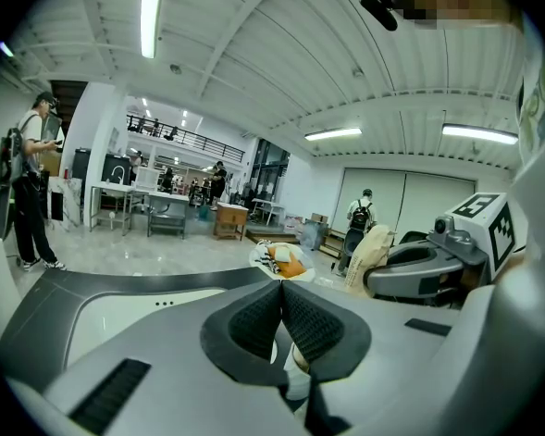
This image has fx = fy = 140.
Operator: How far into the scene is point [291, 261], counting from the camera?
Robot: 1.89 metres
Operator: what depth is point [218, 212] at
Robot: 3.08 metres
Operator: What's the depth to point [388, 222]?
Robot: 3.08 metres
Operator: How far into the scene is point [231, 281], counting from the camera?
Robot: 0.51 metres
Operator: distance from camera to point [218, 219]?
Robot: 3.05 metres
